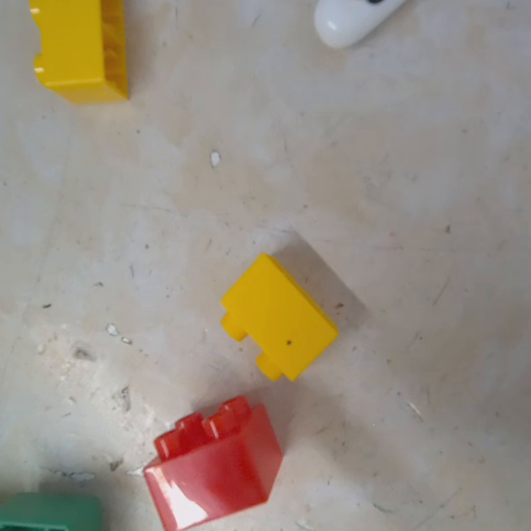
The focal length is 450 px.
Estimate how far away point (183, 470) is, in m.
0.125
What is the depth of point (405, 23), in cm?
13.3
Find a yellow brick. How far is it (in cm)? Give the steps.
Location: (78, 11)
Edges: (41, 35), (124, 29)
Apparent size = sqrt((124 - 41)**2 + (35 - 29)**2) = 83 px
Actual size ~ 2.4 cm
Distance = focal length * actual size / apparent size = 450 * 2.4 / 83 = 13.0 cm
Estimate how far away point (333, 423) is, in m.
0.149
